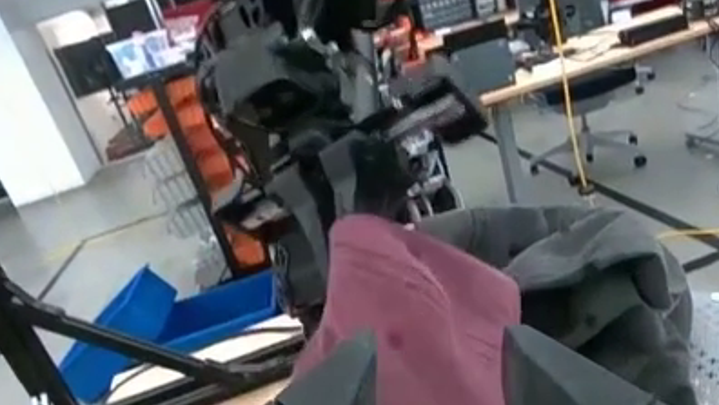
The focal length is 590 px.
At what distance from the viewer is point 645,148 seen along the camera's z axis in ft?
10.980

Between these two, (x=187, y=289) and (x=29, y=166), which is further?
(x=29, y=166)

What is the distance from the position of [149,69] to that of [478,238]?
2705mm

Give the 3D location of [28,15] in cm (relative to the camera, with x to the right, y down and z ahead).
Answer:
(-284.4, -159.7, 523.1)

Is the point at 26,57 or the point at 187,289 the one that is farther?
the point at 26,57

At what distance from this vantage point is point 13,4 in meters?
5.181

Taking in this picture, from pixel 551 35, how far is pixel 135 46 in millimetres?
2027

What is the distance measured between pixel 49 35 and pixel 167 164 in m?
3.271

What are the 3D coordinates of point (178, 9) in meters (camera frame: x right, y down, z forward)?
(-1.333, -1.417, 4.493)

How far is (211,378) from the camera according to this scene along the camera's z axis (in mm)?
796

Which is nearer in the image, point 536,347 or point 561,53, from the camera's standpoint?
point 536,347

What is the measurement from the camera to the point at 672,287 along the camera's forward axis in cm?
36.1

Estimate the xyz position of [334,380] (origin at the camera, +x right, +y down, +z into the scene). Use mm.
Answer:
(-3, 24, 78)

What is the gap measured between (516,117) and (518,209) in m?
3.759

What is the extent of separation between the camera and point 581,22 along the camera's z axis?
10.177 ft

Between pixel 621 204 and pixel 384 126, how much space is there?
2.786 meters

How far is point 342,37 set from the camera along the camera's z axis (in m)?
0.383

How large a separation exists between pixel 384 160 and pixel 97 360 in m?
2.500

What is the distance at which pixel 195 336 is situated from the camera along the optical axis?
2504 mm

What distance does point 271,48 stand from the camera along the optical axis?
33.2 centimetres

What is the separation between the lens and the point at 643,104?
404.9 centimetres

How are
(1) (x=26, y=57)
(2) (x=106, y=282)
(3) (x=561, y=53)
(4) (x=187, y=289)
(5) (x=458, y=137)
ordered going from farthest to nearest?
(1) (x=26, y=57) > (2) (x=106, y=282) > (4) (x=187, y=289) > (3) (x=561, y=53) > (5) (x=458, y=137)

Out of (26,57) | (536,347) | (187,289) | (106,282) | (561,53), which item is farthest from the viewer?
(26,57)
